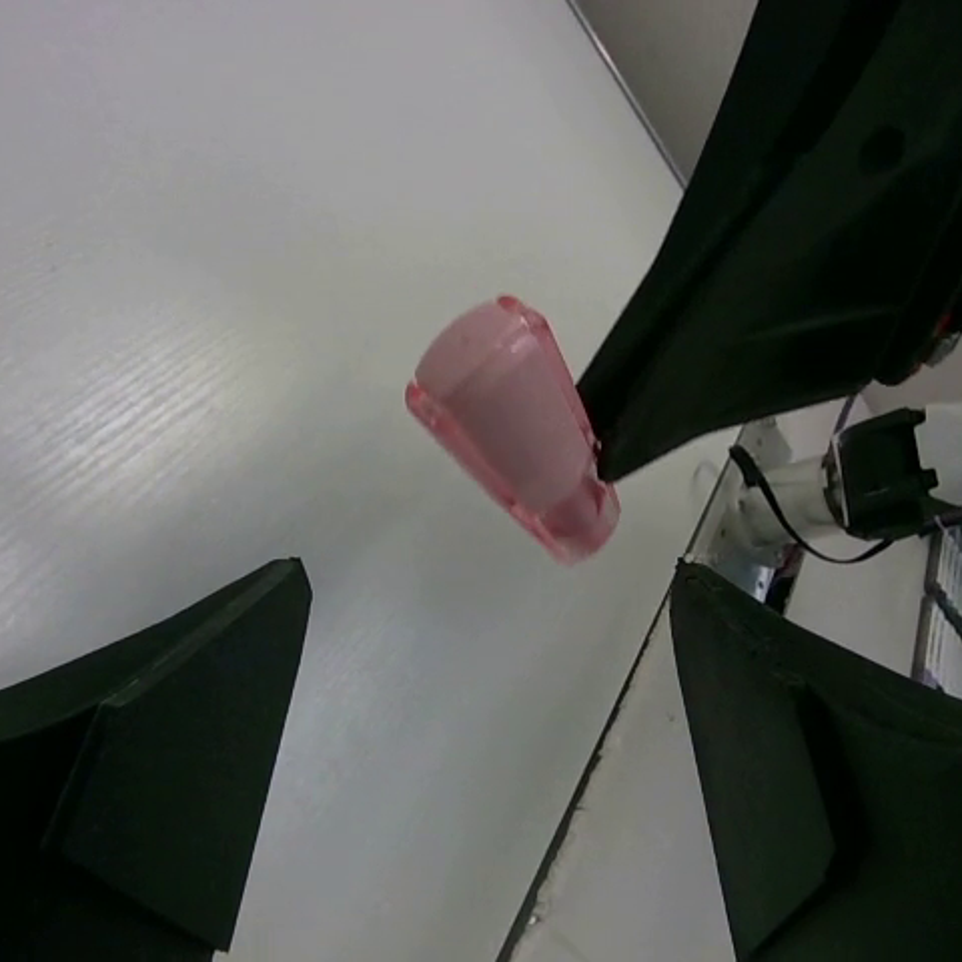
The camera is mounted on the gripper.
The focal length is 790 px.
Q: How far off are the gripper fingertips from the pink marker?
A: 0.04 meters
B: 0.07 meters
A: A: 0.04 meters
